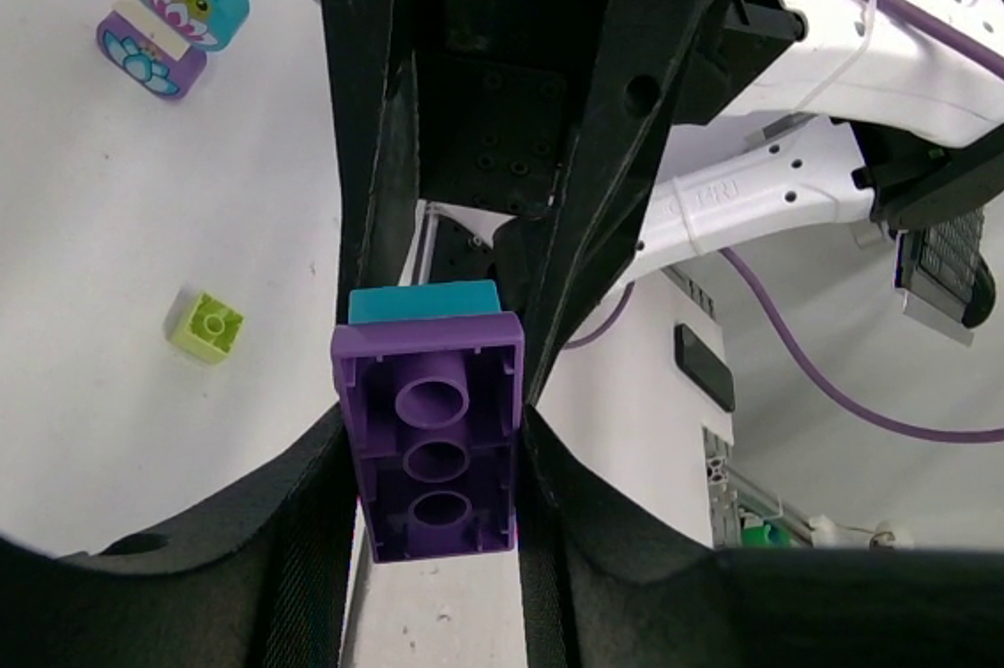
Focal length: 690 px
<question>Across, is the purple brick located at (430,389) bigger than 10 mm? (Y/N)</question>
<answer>Y</answer>
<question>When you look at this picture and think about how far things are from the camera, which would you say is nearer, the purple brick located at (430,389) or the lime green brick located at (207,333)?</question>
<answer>the purple brick</answer>
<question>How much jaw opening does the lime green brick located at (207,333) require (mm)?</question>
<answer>Approximately 33 mm.</answer>
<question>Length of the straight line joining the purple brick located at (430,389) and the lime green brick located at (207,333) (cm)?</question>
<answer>I get 33.1 cm.</answer>
